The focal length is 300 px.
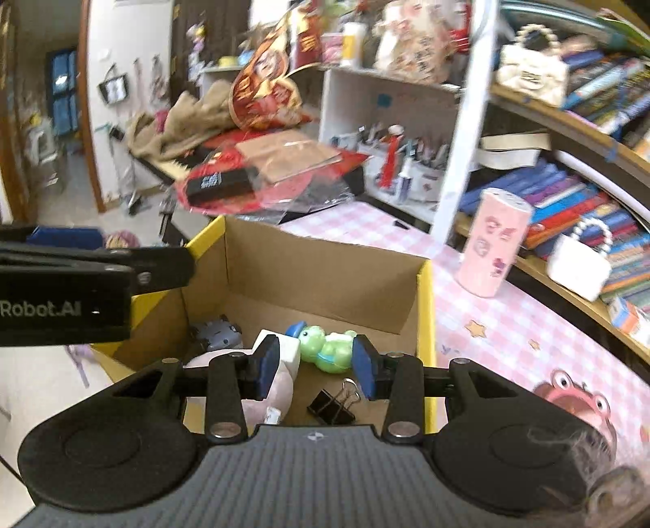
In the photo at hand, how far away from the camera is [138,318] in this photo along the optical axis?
0.739ft

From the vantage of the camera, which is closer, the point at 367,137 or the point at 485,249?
the point at 485,249

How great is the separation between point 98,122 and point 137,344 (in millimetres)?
2479

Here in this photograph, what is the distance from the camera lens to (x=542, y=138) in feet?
1.365

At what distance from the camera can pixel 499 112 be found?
1.615ft

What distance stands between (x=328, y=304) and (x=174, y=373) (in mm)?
300

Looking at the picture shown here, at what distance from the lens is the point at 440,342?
0.375m

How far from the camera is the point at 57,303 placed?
62 millimetres

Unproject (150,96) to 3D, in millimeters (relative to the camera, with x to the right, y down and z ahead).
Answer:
(-1341, -1424, 1939)

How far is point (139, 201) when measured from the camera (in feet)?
7.268

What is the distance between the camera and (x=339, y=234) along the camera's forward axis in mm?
577

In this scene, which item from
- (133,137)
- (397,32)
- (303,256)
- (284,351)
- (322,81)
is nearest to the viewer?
(284,351)

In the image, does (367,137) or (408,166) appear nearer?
(408,166)

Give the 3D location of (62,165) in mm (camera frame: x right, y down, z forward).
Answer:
(-3549, -1478, 2995)

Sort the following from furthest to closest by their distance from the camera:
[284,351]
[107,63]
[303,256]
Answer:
[107,63] → [303,256] → [284,351]

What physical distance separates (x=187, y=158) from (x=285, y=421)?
0.844 m

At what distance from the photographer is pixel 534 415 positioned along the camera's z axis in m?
0.051

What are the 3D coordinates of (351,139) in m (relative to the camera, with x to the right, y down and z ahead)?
(0.112, -0.382, 0.833)

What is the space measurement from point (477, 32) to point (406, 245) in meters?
0.443

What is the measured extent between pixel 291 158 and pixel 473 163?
1.336 ft

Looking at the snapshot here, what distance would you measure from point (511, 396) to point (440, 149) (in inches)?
31.94

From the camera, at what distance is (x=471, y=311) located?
1.405 feet

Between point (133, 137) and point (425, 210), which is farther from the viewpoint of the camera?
point (133, 137)
